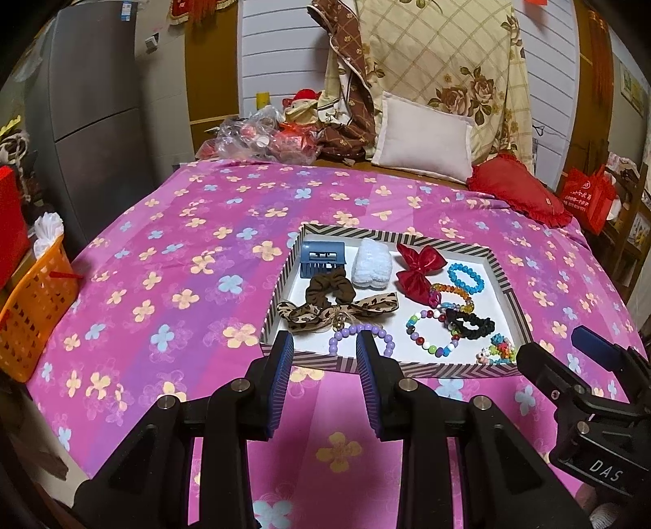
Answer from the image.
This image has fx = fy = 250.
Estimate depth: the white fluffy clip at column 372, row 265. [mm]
324 millimetres
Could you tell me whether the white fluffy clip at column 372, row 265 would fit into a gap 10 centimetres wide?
Yep
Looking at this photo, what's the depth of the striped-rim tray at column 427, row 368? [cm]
22.2 centimetres
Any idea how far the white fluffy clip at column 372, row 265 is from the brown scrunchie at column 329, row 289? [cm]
6.5 centimetres
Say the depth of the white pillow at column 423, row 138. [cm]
80.9 centimetres
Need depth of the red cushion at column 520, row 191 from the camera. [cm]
61.4 centimetres
